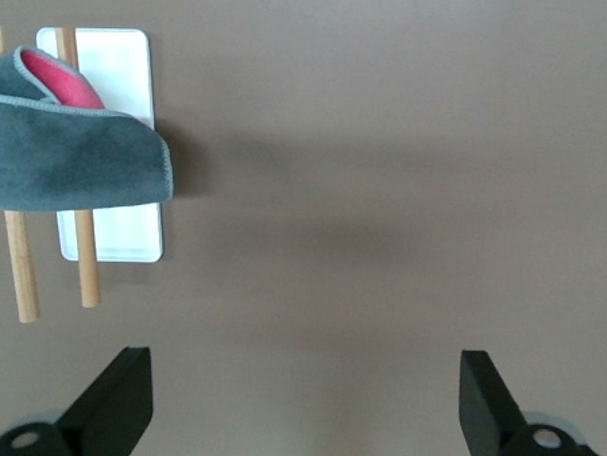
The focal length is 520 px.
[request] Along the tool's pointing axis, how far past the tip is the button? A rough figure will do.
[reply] I don't see a button.
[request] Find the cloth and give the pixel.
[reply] 42,150
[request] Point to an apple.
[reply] I can't see the apple here.
